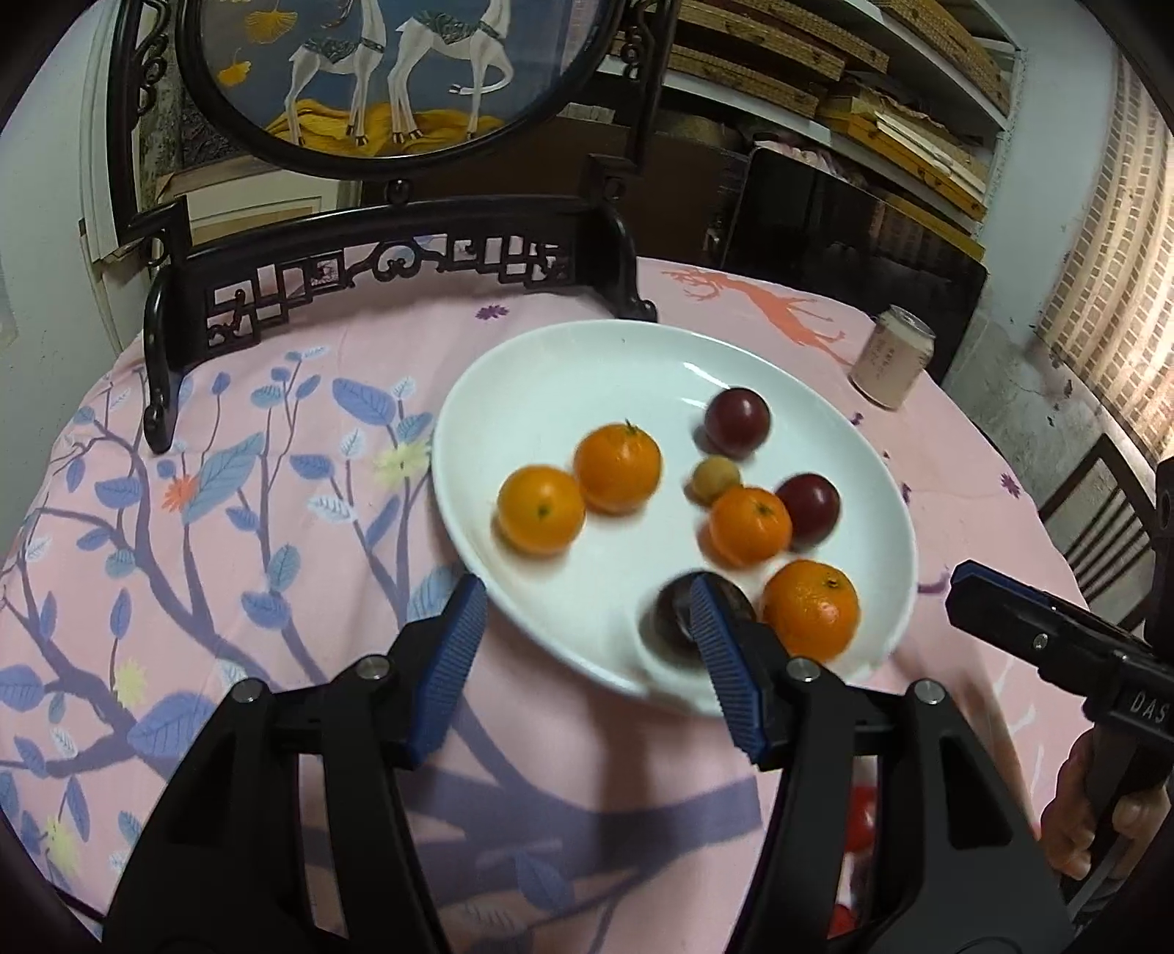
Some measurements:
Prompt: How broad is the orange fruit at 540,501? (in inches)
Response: 1.3 in, roughly.

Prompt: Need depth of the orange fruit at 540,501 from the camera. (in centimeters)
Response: Approximately 16.4 cm.

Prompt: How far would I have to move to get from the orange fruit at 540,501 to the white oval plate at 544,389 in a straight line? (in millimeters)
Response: Straight line: 109 mm.

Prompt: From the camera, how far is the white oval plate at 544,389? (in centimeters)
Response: 25.6 cm from the camera.

